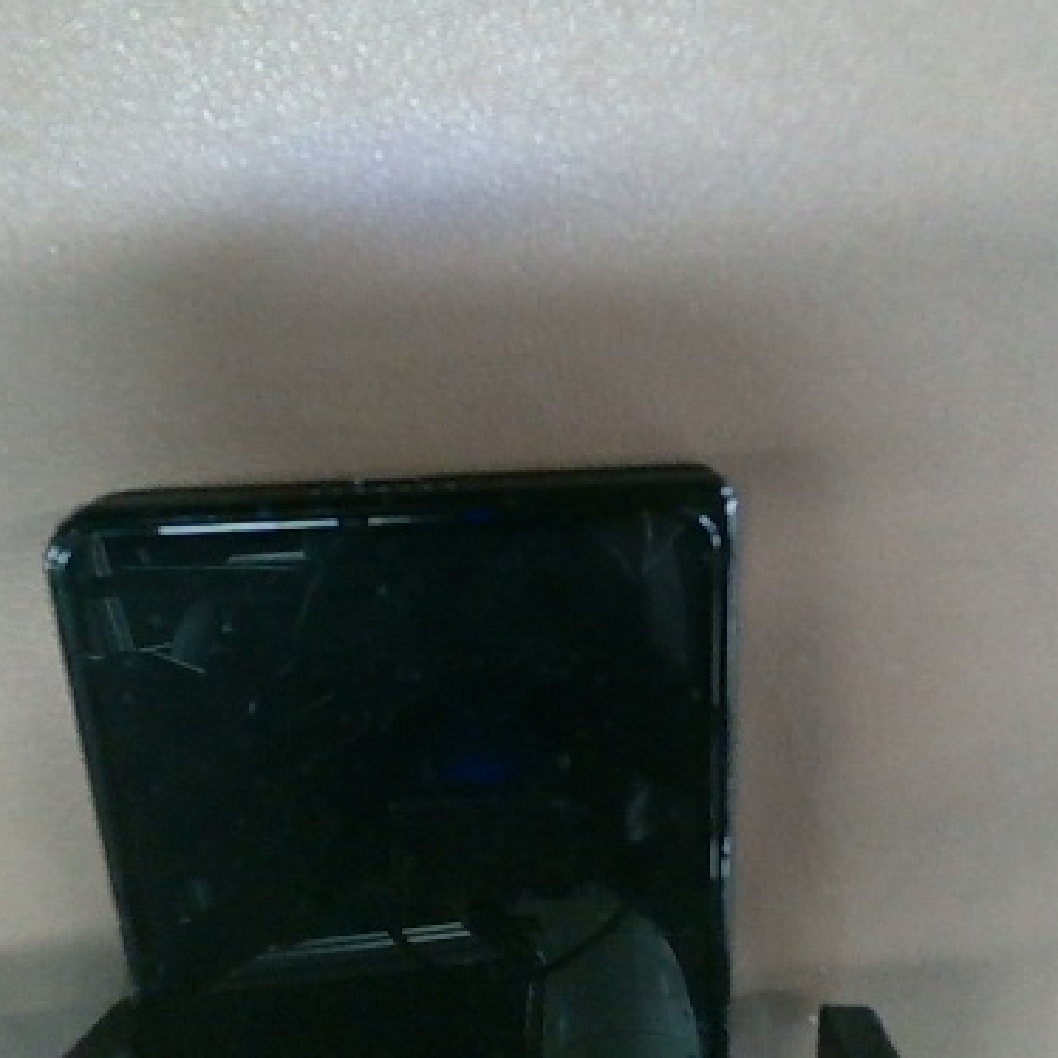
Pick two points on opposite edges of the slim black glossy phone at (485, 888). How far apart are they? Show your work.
True size ≈ 6.9 cm
Opposite edges: (117, 895), (725, 884)
Size in the image = √((725 − 117)² + (895 − 884)²) = 608 px
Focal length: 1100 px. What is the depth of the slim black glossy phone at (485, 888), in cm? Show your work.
Distance from the camera = focal length × true size ÷ size in the image = 1100 × 6.9 ÷ 608 = 12.5 cm
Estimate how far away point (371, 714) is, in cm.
11.8
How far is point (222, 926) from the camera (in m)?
0.125
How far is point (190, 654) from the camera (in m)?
0.114
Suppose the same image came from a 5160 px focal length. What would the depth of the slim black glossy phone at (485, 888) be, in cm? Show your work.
Distance from the camera = focal length × true size ÷ size in the image = 5160 × 6.9 ÷ 608 = 58.6 cm
